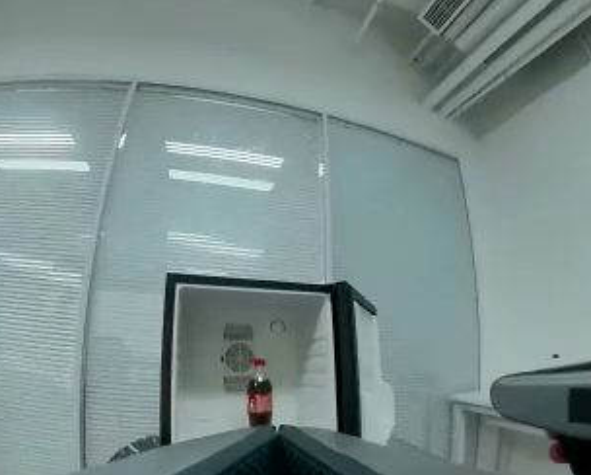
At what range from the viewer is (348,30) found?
2164 millimetres

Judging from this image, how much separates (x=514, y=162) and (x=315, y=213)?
155.5cm

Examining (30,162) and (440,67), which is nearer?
(30,162)

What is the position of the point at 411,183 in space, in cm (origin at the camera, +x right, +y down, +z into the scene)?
(73.8, -35.1, 184.2)

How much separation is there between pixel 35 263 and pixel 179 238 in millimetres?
674

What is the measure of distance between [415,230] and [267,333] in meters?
1.252

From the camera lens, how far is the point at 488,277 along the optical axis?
1863 mm

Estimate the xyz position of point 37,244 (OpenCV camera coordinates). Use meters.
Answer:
(-1.149, -0.004, 1.051)

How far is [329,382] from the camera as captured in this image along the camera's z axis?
2.194 feet

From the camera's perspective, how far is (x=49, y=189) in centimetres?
113.8

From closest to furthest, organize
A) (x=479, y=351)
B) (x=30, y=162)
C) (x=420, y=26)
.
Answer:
(x=30, y=162)
(x=479, y=351)
(x=420, y=26)

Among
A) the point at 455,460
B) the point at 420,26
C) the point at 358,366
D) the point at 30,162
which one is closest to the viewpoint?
the point at 358,366

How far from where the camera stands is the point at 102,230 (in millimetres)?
1176

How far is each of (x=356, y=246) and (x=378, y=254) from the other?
0.138 m

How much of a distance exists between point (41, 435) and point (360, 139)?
227.9 centimetres

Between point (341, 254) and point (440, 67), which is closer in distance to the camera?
point (341, 254)

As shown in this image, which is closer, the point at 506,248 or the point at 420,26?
the point at 506,248

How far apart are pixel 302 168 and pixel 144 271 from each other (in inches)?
38.14

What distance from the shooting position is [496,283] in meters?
1.800

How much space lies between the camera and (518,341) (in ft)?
5.108

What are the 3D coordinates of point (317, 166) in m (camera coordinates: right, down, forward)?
(0.126, -0.399, 1.651)

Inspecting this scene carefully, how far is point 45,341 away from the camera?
0.943m

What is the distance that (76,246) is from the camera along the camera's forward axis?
1113mm
